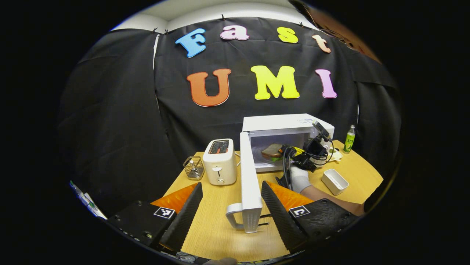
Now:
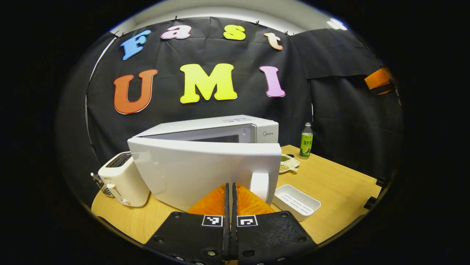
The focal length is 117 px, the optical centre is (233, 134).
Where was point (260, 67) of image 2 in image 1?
[316, 70]
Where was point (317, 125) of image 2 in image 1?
[360, 125]
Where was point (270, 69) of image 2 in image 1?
[323, 72]
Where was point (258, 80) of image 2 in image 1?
[315, 82]
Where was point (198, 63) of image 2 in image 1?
[265, 65]
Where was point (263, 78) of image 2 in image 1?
[319, 80]
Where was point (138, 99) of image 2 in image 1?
[217, 94]
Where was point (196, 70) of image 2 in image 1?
[265, 72]
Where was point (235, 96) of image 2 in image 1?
[297, 95]
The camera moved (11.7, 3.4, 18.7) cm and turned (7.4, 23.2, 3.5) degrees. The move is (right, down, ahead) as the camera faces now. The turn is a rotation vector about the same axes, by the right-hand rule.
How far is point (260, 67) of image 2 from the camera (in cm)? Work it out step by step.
In image 1: (316, 70)
Lens distortion: too large to triangulate
Depth by eye ~ 69.9 cm
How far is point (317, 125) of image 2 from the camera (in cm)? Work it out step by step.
In image 1: (360, 125)
Lens distortion: too large to triangulate
Depth by eye ~ 77.3 cm
